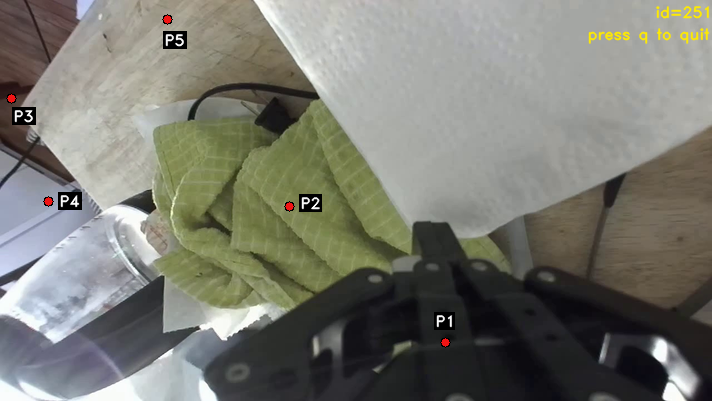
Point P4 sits three hundred eleven centimetres from the camera.
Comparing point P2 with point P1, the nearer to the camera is point P1.
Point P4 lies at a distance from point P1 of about three hundred eighty-five centimetres.
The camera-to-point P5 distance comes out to thirty-five centimetres.
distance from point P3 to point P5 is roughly two hundred seventy-three centimetres
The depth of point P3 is two hundred thirty-three centimetres.
